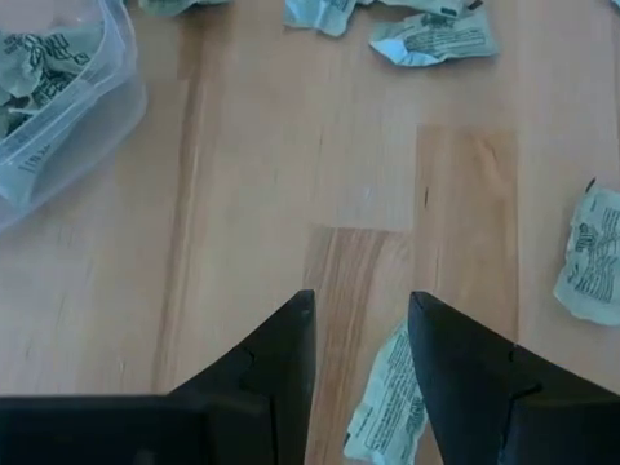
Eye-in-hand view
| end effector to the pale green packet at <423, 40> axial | 0.102 m |
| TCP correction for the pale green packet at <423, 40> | right: 0.032 m; up: 0.074 m |
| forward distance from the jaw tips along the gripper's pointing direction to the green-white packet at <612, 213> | 0.066 m |
